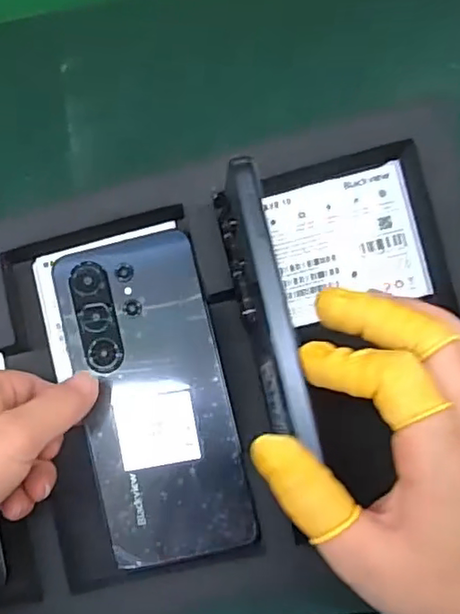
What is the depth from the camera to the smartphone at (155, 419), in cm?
30.5
